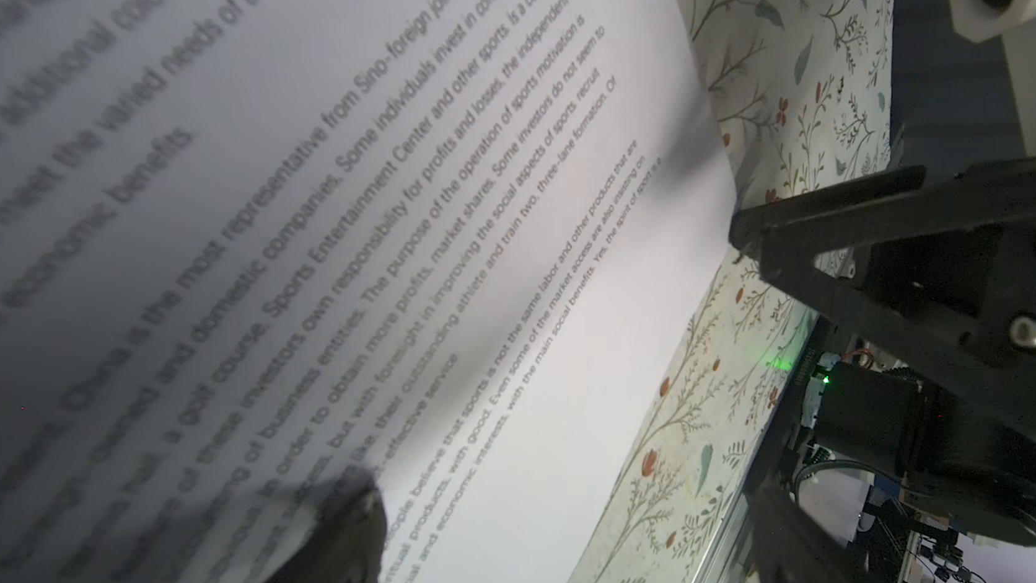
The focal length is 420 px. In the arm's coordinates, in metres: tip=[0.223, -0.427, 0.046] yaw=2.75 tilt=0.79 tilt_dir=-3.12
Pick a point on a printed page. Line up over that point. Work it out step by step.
Printed page: pixel (354, 177)
Spot straight below the gripper: (489, 454)
Offset right in the image: about -0.030 m
Offset up in the image: about 0.070 m
Image right, in the arm's axes = (cos(yaw), sin(yaw)) = (cos(2.75), sin(2.75)) = (-0.924, 0.382)
Image up, in the arm's axes = (-sin(yaw), cos(yaw)) = (-0.382, -0.924)
Move = offset right * image right + offset up * image up = -0.030 * (-0.924, 0.382) + 0.070 * (-0.382, -0.924) = (0.001, -0.076) m
Target = tip + move = (0.223, -0.427) + (0.001, -0.076) = (0.224, -0.503) m
Length of the move = sqrt(0.001^2 + (-0.076)^2) = 0.076 m
Lined up already (within 0.02 m)? 0.076 >= 0.02, so no
